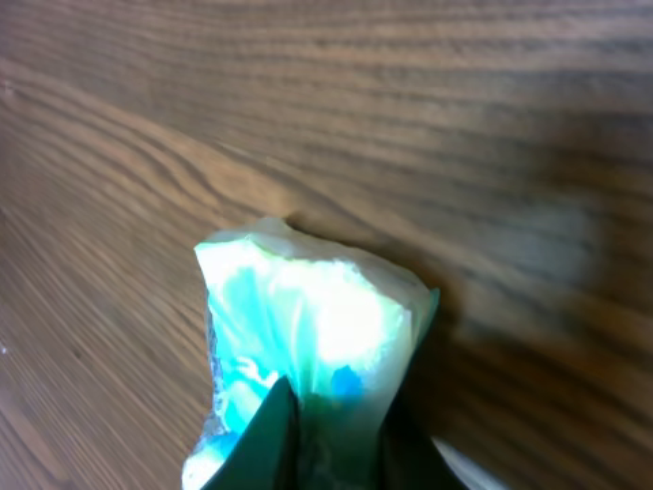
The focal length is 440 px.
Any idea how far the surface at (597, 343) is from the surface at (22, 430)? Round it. They're about 26 cm apart.
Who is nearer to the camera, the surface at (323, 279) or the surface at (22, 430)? Going with the surface at (323, 279).
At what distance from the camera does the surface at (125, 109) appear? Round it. It's 16 cm away.
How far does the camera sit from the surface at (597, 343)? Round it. Its depth is about 8 cm.
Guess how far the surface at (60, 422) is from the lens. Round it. It's about 20 cm away.
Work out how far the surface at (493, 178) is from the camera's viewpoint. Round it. 9 cm, roughly.
